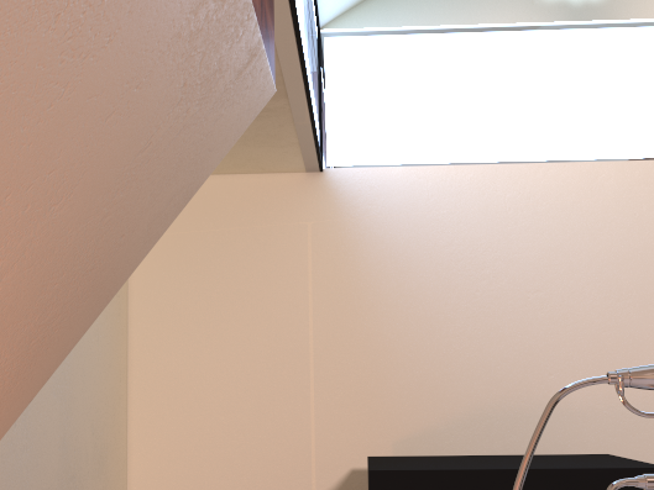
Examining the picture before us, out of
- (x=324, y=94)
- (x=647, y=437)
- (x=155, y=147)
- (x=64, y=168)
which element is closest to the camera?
(x=64, y=168)

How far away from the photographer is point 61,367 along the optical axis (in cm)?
341

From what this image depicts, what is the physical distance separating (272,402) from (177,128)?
280 cm

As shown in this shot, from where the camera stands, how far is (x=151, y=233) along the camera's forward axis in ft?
6.33

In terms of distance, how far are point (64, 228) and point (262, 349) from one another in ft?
9.54

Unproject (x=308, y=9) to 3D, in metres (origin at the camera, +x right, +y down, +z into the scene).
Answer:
(-0.07, -0.92, 4.32)

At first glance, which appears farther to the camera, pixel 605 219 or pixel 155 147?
pixel 605 219

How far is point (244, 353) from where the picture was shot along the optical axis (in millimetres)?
4388

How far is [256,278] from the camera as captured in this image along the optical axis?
175 inches

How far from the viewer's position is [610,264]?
4.40 m

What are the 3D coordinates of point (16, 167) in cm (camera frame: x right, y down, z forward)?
(-35, -9, 124)

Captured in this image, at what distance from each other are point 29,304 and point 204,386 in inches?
111

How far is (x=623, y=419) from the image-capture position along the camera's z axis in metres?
4.31

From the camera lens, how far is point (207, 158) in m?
1.93

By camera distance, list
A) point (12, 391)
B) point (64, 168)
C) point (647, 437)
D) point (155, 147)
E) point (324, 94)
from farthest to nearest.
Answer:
point (324, 94) → point (647, 437) → point (12, 391) → point (155, 147) → point (64, 168)

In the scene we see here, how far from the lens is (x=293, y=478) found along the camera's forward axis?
4.31 meters

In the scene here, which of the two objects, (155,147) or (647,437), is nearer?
(155,147)

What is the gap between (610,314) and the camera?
14.3 ft

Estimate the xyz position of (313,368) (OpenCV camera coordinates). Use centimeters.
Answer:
(-5, 50, 437)

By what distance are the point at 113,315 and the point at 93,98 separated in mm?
2935

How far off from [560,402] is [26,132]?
3437mm

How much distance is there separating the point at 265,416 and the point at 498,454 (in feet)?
3.07

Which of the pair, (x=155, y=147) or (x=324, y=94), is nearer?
(x=155, y=147)
